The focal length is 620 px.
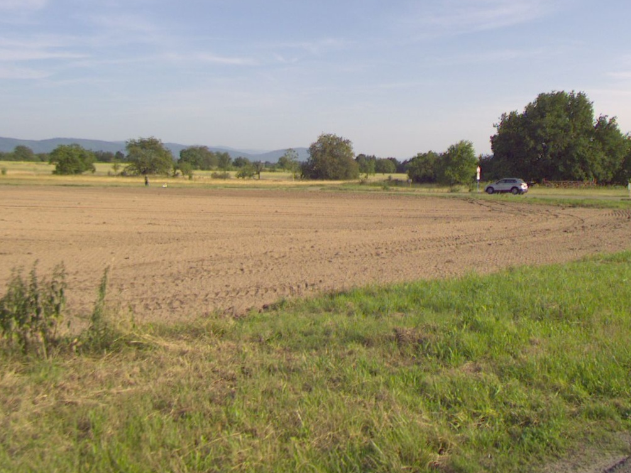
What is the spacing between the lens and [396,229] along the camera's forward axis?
2116 centimetres

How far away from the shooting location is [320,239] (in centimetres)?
1773

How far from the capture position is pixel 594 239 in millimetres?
18416

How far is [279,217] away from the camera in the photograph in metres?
27.1

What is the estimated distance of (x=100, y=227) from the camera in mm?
22170

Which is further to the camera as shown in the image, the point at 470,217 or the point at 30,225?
the point at 470,217

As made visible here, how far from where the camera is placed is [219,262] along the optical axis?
13161mm

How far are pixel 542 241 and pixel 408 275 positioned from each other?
6762 mm

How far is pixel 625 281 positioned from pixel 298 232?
41.2ft

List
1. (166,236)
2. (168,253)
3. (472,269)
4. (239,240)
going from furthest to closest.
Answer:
1. (166,236)
2. (239,240)
3. (168,253)
4. (472,269)

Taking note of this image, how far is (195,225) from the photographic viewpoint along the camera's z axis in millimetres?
22882

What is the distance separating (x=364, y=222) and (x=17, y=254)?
12.6 meters

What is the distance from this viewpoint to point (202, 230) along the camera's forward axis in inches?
807

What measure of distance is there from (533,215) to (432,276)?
18.6m

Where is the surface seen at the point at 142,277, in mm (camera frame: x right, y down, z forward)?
(-3118, 695, 11559)

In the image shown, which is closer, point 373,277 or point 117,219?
point 373,277

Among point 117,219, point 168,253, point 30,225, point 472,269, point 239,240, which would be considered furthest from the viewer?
point 117,219

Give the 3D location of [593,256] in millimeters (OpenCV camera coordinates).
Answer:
(6150, 430, 13643)

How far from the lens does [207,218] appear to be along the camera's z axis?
26347 mm

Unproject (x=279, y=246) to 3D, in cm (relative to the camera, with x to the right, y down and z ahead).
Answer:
(-91, 24, 1627)

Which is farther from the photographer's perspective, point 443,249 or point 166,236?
point 166,236

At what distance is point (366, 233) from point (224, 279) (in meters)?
8.66

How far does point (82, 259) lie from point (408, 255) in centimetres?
737
